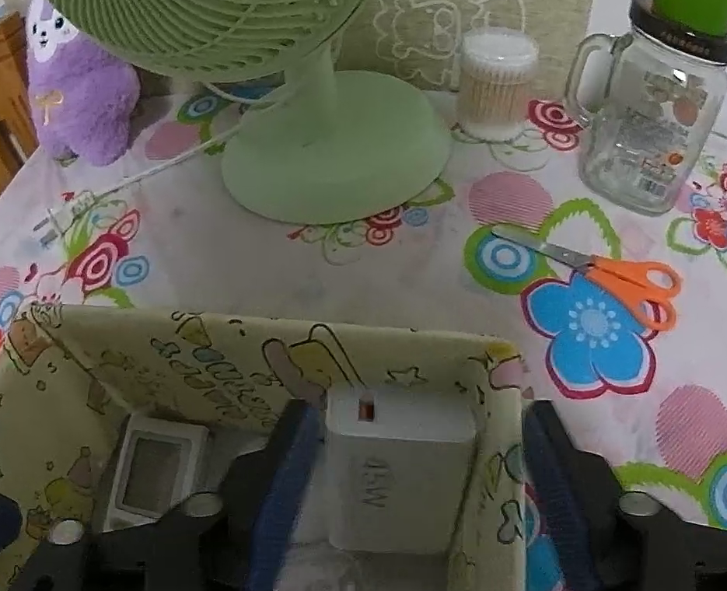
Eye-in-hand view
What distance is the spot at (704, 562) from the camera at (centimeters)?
5.7 centimeters
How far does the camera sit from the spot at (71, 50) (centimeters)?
30.6 centimeters
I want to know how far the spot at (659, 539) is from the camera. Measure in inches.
2.4 inches
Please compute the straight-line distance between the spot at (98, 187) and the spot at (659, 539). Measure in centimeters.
43.5 centimeters
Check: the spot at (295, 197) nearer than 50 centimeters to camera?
Yep
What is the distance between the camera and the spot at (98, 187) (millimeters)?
365 millimeters
